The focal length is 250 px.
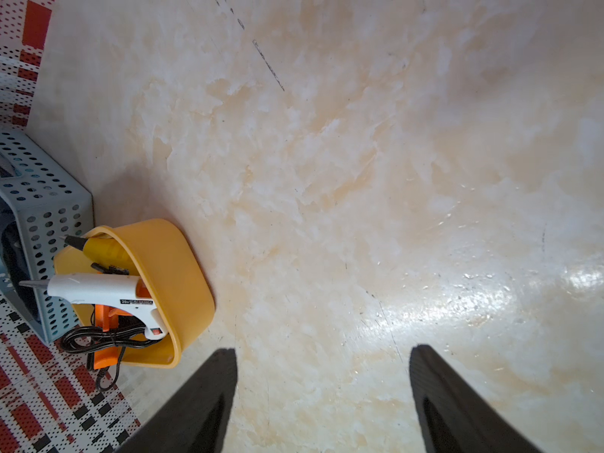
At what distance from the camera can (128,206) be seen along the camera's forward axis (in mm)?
368

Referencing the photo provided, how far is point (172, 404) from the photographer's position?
0.230 ft

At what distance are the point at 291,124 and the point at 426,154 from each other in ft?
0.345

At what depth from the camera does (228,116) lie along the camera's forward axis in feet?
0.770

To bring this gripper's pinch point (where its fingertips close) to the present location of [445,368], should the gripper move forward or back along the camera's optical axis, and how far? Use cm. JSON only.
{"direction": "back", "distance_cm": 1.9}

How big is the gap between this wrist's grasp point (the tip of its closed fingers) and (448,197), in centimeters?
13.2

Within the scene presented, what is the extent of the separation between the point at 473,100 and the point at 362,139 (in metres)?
0.070

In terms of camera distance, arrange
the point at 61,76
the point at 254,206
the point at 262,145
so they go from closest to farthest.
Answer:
the point at 262,145 → the point at 254,206 → the point at 61,76

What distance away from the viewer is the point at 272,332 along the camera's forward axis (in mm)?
299

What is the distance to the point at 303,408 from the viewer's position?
1.028ft

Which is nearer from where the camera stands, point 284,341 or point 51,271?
point 284,341

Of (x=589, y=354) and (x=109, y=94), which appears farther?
(x=109, y=94)

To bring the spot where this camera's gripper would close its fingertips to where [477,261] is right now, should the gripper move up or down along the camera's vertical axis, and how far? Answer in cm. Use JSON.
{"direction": "up", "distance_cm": 2.7}

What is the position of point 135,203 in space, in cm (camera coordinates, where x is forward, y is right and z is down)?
(35.7, -22.3, -2.9)

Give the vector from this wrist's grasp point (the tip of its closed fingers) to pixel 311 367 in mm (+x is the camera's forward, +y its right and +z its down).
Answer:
(188, 5, 97)

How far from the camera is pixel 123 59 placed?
0.283 metres

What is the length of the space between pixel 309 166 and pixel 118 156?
281mm

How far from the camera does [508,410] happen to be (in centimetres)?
18.7

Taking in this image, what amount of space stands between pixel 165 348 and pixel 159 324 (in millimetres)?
67

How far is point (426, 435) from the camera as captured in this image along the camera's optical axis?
0.081 metres

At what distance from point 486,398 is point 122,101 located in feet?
1.488

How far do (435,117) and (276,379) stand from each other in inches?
12.46

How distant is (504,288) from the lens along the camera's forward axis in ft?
0.534

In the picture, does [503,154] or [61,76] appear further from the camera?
[61,76]

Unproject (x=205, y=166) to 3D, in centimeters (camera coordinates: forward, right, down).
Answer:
(26.9, -9.8, -5.8)

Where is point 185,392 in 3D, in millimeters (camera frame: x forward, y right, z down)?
(74, -32, 43)

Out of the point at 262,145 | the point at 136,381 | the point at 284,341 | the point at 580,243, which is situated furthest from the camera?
the point at 136,381
